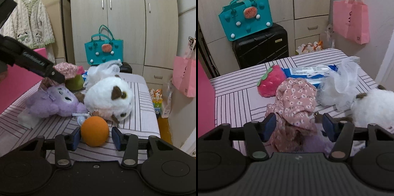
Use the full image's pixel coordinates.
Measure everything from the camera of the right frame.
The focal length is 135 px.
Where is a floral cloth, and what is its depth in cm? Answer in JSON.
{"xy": [296, 103], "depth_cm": 15.9}
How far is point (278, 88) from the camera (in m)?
0.188
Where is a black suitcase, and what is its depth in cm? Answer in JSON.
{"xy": [260, 45], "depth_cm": 76.8}
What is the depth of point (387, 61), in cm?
73.3
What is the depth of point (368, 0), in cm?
63.4
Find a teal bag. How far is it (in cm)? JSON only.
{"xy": [246, 20], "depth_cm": 67.6}
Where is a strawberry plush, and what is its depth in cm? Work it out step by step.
Pixel: (271, 83)
Edges: (261, 96), (280, 67)
Size in pixels = √((280 - 261)² + (96 - 67)²) = 35 px
Actual size ≈ 6.7 cm
Distance = focal length × actual size / size in pixels = 135 × 6.7 / 35 = 25.8 cm
